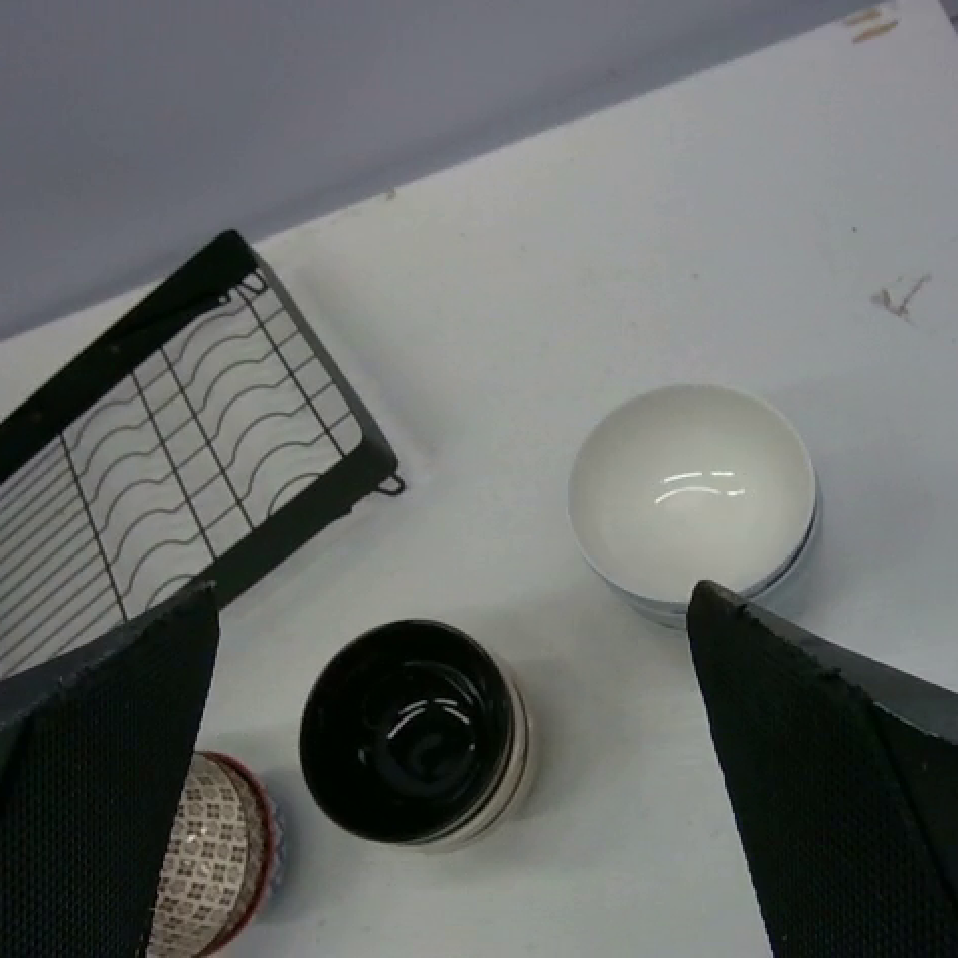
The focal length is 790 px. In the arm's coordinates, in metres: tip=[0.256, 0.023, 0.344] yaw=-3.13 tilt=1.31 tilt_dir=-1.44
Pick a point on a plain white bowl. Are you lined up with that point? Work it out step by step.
Plain white bowl: at (693, 480)
Spot straight below the gripper: (706, 745)
Gap right in the picture ≈ 0.019 m
Gap up in the picture ≈ 0.122 m
Picture right, in the arm's axes = (cos(yaw), sin(yaw)) = (cos(-3.13), sin(-3.13)) = (-1.000, -0.012)
Picture up, in the arm's axes = (-sin(yaw), cos(yaw)) = (0.012, -1.000)
Move = gap right · picture right + gap up · picture up = 0.019 · (-1.000, -0.012) + 0.122 · (0.012, -1.000) = (-0.018, -0.122) m
New position = tip + move = (0.256, 0.023) + (-0.018, -0.122) = (0.238, -0.099) m
Length of the move = √((-0.018)² + (-0.122)²) = 0.123 m
Lined up (within 0.02 m)? 0.123 ≥ 0.02, so no
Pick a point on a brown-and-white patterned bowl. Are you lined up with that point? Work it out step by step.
Brown-and-white patterned bowl: at (224, 858)
Spot straight below the gripper: (706, 745)
Gap right in the picture ≈ -0.263 m
Gap up in the picture ≈ -0.059 m
Picture right, in the arm's axes = (cos(yaw), sin(yaw)) = (cos(-3.13), sin(-3.13)) = (-1.000, -0.012)
Picture up, in the arm's axes = (-sin(yaw), cos(yaw)) = (0.012, -1.000)
Move = gap right · picture right + gap up · picture up = -0.263 · (-1.000, -0.012) + (-0.059) · (0.012, -1.000) = (0.262, 0.062) m
New position = tip + move = (0.256, 0.023) + (0.262, 0.062) = (0.518, 0.085) m
Length of the move = √(0.262² + 0.062²) = 0.269 m
Lined up (within 0.02 m)? 0.269 ≥ 0.02, so no
